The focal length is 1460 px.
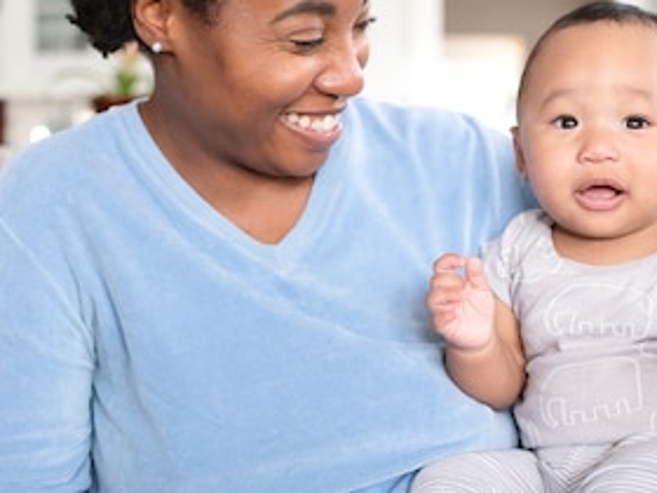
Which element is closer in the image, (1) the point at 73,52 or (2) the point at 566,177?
(2) the point at 566,177

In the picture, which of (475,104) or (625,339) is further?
(475,104)

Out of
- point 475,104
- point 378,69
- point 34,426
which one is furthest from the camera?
point 475,104

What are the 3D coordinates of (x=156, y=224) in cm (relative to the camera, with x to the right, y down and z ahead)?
(-14, -2, 117)

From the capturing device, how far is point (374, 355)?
115 cm

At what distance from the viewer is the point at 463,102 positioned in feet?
29.8

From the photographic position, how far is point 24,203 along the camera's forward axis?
1171 millimetres

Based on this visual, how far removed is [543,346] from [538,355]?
0.05 feet

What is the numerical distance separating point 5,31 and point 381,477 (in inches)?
232

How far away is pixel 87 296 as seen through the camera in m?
1.16

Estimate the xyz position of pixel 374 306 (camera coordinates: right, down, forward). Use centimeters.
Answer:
(4, 5, 118)

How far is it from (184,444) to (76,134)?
0.29m

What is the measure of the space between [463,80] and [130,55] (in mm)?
5175

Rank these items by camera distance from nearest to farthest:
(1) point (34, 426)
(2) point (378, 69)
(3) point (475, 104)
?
(1) point (34, 426), (2) point (378, 69), (3) point (475, 104)

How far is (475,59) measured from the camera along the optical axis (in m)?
9.11

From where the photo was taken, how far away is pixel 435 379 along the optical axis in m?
1.16

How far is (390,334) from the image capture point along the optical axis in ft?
3.87

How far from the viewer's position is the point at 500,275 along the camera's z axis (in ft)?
3.99

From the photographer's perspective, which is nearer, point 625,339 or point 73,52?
point 625,339

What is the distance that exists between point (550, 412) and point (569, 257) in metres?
0.14

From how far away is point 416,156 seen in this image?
4.21 ft

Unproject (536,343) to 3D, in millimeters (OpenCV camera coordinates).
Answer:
(167, 79, 1180)

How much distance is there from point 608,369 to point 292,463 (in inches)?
10.1
